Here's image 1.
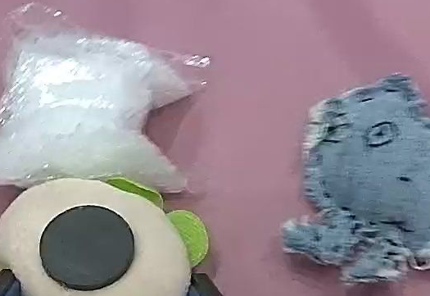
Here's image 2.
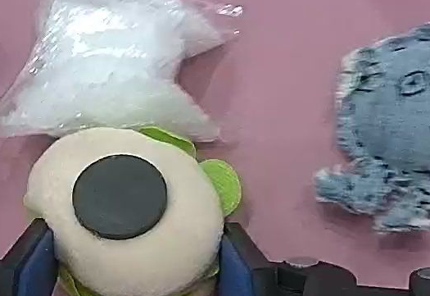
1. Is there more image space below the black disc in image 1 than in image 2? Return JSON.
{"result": "no"}
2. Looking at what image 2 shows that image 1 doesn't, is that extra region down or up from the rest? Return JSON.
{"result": "down"}
